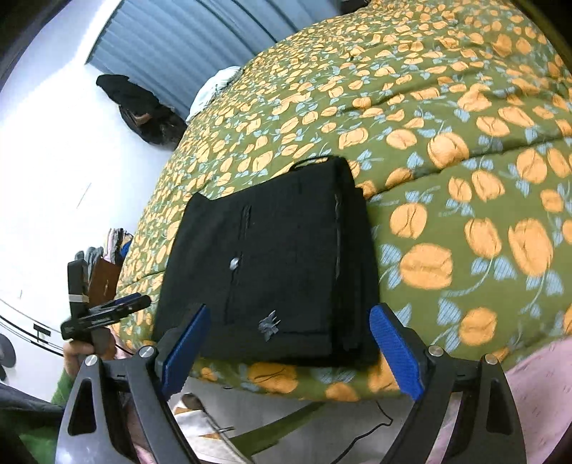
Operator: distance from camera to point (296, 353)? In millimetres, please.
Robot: 144 mm.
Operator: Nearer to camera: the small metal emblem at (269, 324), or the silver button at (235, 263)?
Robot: The small metal emblem.
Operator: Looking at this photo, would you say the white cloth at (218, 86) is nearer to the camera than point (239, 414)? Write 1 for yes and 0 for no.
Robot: 0
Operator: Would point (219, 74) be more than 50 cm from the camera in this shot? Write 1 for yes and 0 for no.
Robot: 1
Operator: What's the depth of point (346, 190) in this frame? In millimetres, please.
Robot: 178 mm.
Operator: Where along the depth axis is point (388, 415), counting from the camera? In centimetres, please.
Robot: 42.3 cm.
